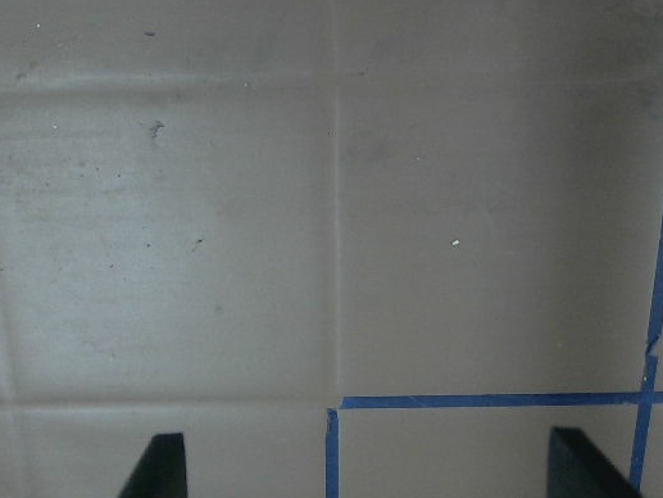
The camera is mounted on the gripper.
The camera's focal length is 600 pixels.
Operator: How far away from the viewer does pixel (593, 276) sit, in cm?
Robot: Approximately 42.4 cm
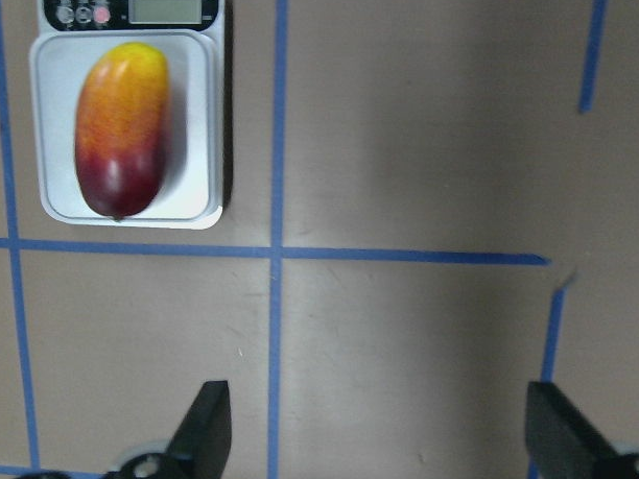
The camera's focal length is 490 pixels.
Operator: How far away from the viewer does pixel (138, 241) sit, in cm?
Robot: Approximately 42.6 cm
